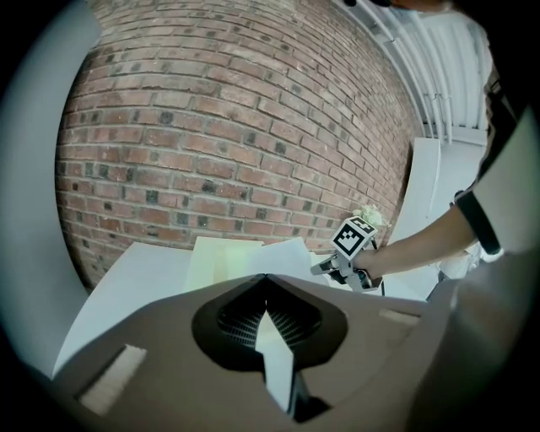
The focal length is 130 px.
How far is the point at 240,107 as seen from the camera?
0.316m

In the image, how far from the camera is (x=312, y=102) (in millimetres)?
377

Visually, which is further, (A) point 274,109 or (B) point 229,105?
(A) point 274,109

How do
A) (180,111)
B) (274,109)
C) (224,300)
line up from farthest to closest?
(274,109)
(180,111)
(224,300)

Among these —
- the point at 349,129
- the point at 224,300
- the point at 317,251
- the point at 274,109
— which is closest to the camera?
the point at 224,300

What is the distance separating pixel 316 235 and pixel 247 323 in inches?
23.22

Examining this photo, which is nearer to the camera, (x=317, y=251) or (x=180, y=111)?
(x=180, y=111)

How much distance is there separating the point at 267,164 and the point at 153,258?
47.5 centimetres

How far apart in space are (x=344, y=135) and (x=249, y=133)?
1.446 ft

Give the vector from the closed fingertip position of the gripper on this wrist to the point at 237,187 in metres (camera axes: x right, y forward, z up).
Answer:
(-0.104, 0.289, 0.140)

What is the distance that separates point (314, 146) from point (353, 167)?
285mm

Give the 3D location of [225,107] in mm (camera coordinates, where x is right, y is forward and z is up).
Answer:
(-124, 302, 318)

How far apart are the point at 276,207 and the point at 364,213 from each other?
18.04 inches

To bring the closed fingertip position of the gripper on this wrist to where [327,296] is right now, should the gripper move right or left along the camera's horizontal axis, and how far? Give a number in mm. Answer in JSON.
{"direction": "right", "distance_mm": 29}

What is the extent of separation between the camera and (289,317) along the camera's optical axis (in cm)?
7.5

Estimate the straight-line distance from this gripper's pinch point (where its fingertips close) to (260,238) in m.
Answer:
0.387

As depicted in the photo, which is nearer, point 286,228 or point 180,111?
point 180,111

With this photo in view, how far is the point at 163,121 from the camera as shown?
0.831ft

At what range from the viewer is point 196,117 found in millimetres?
285

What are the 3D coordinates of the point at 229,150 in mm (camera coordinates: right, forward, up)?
(-113, 353, 193)

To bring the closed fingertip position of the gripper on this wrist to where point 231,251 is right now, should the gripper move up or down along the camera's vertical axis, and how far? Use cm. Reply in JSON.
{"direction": "down", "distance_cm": 7.8}

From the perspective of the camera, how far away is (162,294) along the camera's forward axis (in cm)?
22.5

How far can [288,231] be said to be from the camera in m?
0.533

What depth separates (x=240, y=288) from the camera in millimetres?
79

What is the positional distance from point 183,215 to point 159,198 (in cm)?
9.2

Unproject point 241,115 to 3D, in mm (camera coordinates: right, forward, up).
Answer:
(-78, 325, 302)

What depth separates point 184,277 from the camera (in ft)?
0.997
